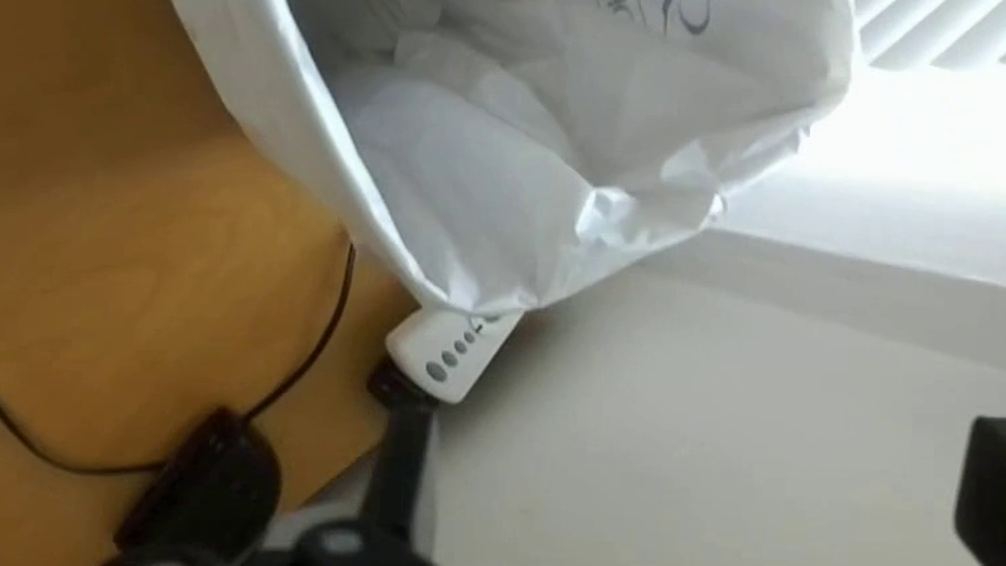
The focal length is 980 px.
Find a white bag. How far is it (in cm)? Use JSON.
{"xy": [528, 115], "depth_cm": 42.9}
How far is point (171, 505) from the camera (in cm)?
57.6
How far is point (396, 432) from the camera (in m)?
0.145
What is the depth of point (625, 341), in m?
0.653
